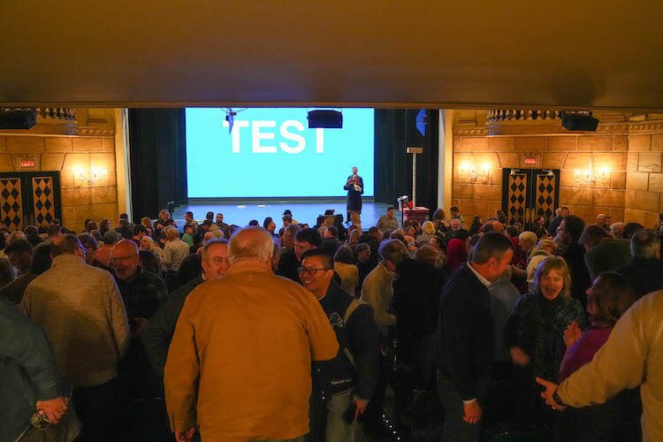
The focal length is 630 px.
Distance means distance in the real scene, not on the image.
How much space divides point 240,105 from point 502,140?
9.28m

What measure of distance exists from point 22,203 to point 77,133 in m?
1.87

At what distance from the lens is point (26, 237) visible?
721 centimetres

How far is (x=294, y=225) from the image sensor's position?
6.04 metres

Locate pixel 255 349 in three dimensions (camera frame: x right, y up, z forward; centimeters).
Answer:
(-26, -44, 212)

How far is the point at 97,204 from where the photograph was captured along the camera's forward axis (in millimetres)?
14094

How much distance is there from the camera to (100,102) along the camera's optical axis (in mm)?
5742

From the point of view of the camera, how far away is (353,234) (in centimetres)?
736

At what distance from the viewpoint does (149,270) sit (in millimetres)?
4914

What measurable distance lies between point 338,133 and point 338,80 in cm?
1600

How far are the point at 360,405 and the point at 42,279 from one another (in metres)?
1.72

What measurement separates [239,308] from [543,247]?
13.4ft

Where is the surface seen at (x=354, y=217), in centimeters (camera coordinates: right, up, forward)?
(39, 5, 1054)

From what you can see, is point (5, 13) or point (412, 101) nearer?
point (5, 13)

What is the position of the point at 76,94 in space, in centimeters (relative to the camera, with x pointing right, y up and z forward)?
(-209, 104, 514)

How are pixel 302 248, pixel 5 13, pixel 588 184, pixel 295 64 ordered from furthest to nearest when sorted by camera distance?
pixel 588 184
pixel 302 248
pixel 295 64
pixel 5 13

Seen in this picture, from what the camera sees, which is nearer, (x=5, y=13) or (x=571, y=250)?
(x=5, y=13)

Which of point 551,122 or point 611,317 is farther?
point 551,122

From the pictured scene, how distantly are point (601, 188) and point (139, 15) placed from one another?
1201 cm

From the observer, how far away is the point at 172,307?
2996 millimetres

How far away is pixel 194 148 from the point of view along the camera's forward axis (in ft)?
65.5

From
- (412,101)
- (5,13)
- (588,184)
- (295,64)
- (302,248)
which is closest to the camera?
(5,13)

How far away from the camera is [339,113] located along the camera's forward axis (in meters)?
9.42
